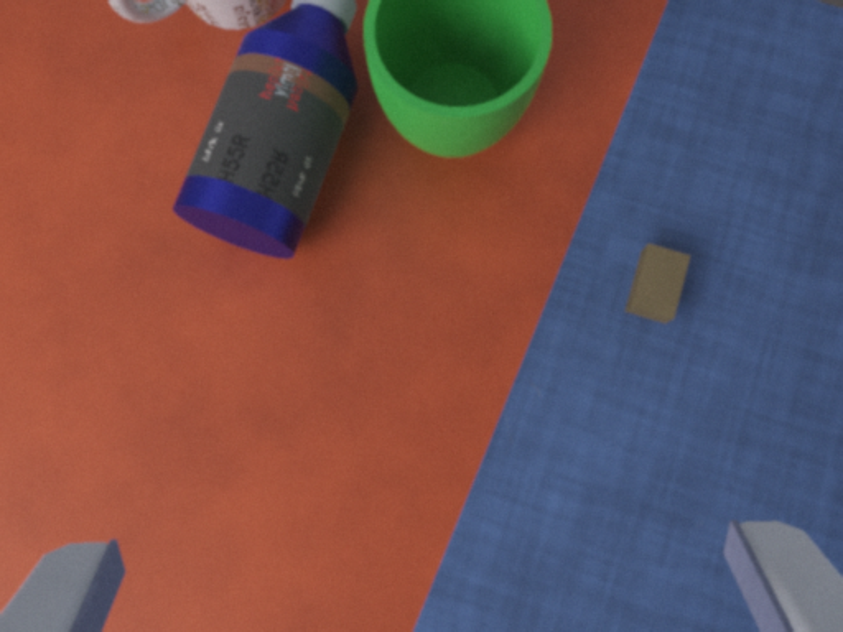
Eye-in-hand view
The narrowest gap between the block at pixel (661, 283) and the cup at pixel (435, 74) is 0.088 m.
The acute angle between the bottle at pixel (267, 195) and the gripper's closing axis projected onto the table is 69°.
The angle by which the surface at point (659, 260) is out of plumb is 90°.
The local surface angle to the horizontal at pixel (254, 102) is 7°.
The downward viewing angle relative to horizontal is 79°.
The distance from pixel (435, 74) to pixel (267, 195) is 0.124 m.
